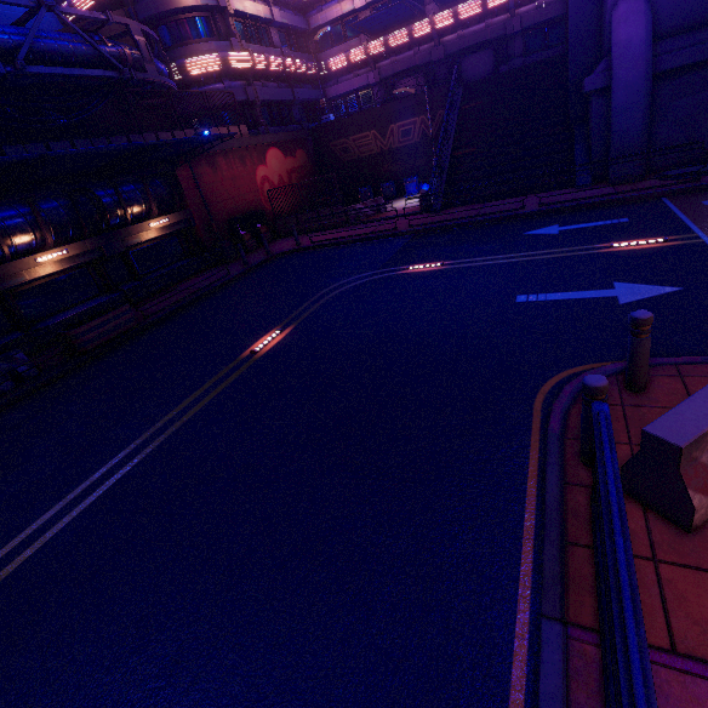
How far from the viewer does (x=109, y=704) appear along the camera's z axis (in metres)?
3.51

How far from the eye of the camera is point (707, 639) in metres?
2.73

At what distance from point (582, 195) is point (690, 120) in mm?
4619

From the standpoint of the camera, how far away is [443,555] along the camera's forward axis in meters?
3.94

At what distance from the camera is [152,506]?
18.6ft

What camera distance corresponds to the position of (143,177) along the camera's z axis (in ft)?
58.4

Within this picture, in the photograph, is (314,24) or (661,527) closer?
(661,527)

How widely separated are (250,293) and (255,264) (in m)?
4.59

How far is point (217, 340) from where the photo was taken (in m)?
11.2

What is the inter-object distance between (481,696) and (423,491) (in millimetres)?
1974

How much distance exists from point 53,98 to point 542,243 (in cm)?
1833

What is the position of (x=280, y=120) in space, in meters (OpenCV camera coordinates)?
(-5.26, -16.79, 27.52)

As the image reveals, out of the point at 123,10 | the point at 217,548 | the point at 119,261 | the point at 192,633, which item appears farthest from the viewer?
the point at 123,10

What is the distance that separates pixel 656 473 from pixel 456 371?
11.6 feet

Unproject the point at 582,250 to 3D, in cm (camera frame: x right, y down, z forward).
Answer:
(616, -280, 1034)

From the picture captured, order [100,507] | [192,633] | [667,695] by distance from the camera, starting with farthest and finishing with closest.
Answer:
[100,507] > [192,633] > [667,695]

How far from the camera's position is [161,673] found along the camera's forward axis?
3634 millimetres

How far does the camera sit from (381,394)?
6706 millimetres

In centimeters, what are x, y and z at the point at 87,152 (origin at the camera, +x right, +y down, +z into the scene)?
(-810, -616, 1173)

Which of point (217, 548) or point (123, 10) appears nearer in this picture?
point (217, 548)

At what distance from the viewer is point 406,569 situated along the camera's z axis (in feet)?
12.8

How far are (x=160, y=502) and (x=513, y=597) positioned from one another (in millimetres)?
4755
